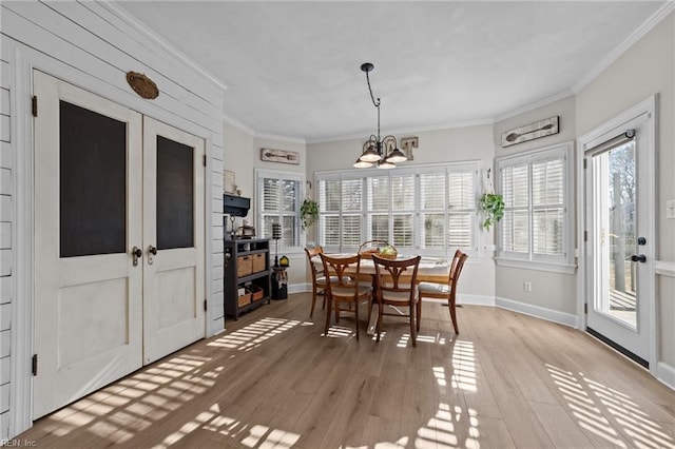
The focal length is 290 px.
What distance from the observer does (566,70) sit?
3.06 metres

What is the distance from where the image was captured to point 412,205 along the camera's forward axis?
4.85 meters

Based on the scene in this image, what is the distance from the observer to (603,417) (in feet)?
5.94

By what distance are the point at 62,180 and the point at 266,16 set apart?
1.88 metres

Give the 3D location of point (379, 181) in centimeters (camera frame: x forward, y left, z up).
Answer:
(509, -74, 76)

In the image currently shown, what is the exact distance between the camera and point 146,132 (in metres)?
2.44

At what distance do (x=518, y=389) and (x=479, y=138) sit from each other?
142 inches

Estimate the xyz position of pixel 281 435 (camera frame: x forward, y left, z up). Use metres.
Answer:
(1.66, 0.33, -1.23)

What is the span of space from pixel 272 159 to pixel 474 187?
136 inches

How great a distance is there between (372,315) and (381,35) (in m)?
3.27

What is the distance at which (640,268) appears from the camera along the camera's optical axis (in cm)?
250

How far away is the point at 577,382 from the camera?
2232 millimetres

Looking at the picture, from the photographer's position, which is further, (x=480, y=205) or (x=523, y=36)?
(x=480, y=205)

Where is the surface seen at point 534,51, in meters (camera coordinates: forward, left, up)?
(2.71, -1.87, 1.65)

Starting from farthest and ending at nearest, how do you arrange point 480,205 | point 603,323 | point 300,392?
1. point 480,205
2. point 603,323
3. point 300,392

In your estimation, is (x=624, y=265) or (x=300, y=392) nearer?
(x=300, y=392)

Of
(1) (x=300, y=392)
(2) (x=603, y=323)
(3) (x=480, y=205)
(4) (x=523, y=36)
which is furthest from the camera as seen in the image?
(3) (x=480, y=205)

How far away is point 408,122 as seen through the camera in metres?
4.59

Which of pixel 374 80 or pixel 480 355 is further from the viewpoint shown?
pixel 374 80

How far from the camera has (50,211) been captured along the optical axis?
1807 mm

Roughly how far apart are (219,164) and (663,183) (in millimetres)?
4091

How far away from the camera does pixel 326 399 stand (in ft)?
6.59

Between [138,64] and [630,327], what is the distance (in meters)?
4.93
